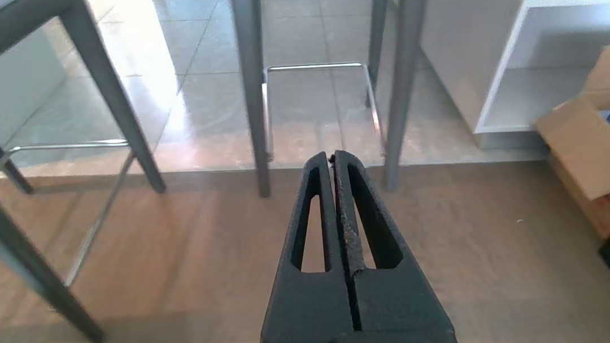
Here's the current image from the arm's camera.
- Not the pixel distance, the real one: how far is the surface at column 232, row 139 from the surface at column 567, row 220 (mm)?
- 993 millimetres.
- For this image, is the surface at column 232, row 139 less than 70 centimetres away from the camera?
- No.
